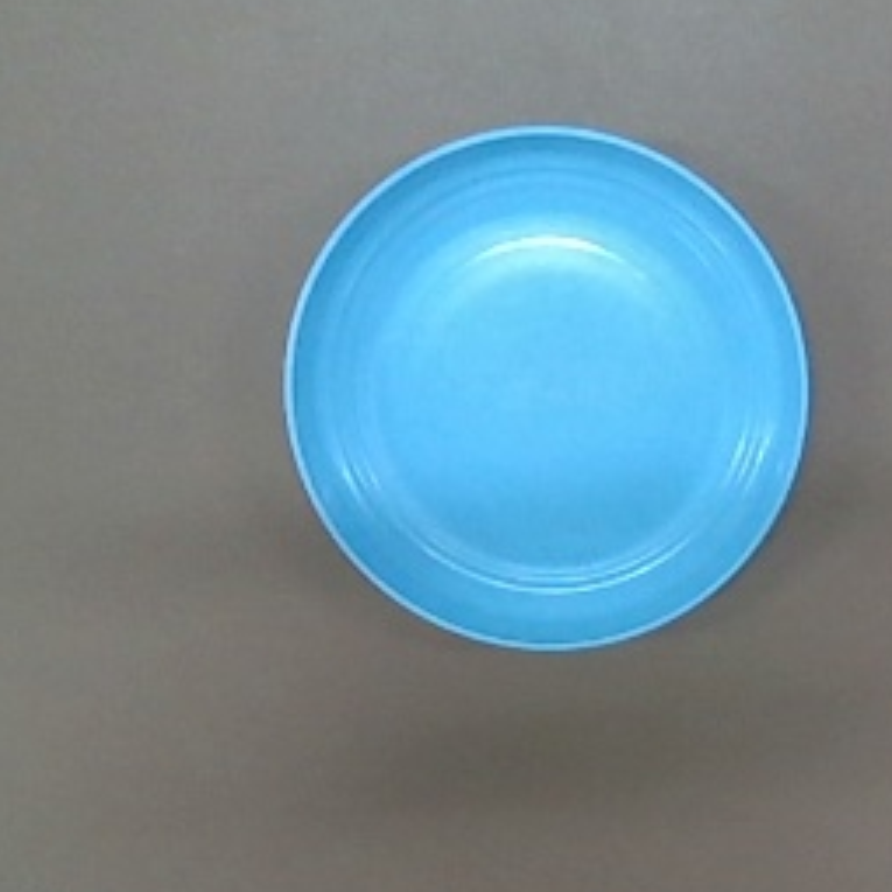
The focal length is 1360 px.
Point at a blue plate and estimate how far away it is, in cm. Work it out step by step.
Location: (547, 358)
Opposite edges: (547, 127), (547, 648)
Size in pixels = 648 - 127 = 521 px
Real size: about 19.6 cm
Depth = focal length * real size / size in pixels = 1360 * 19.6 / 521 = 51.2 cm
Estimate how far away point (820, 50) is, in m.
0.50
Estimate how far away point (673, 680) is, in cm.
57.1
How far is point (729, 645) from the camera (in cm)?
56.7
